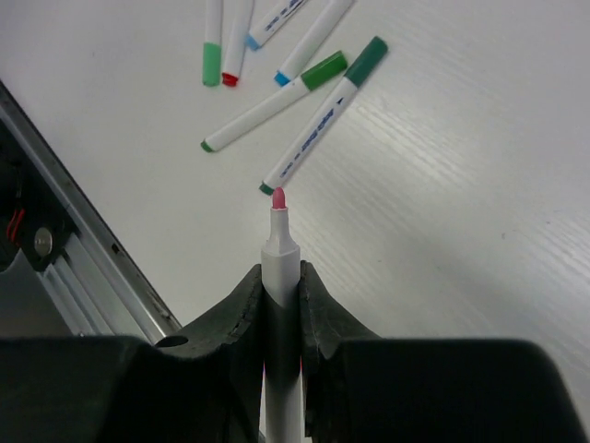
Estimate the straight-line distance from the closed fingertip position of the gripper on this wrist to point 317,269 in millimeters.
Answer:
93

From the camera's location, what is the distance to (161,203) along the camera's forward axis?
0.988 ft

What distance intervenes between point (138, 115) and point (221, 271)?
0.524ft

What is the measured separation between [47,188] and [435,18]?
37.1 cm

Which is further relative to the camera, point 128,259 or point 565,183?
point 128,259

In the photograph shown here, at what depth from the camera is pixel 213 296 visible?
275 mm

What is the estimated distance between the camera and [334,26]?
23.9cm

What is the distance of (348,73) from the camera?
227 mm

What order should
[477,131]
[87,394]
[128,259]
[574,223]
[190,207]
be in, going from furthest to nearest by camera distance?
[128,259], [190,207], [477,131], [574,223], [87,394]

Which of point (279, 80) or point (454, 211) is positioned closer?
point (454, 211)

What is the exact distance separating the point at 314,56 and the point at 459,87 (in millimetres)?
96

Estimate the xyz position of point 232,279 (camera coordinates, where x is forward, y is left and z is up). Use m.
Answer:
(0.268, 0.047, -0.040)

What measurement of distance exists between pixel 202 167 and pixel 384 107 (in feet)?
0.472

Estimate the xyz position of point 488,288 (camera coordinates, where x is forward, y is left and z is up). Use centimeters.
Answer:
(19.6, -10.4, -3.5)

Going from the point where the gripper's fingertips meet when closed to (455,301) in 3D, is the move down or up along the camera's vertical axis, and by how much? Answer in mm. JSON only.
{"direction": "down", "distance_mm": 24}

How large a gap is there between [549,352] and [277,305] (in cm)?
15.4

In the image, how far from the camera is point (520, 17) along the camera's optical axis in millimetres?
193

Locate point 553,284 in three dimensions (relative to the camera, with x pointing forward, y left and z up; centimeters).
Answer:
(18.4, -13.1, -3.1)

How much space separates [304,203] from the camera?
0.245m

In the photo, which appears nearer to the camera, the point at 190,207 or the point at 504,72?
the point at 504,72

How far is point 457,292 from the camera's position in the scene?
0.665ft

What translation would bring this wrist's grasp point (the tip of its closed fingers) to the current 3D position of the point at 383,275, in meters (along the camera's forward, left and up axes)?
(0.072, -0.058, -0.012)

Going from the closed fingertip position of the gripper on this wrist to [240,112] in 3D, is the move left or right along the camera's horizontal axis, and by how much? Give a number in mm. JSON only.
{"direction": "left", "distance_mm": 37}

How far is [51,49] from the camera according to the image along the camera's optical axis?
37.6cm

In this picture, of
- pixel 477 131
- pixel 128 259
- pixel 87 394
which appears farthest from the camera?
pixel 128 259

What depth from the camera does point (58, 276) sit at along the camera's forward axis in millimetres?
354

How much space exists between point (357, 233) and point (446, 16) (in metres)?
0.137
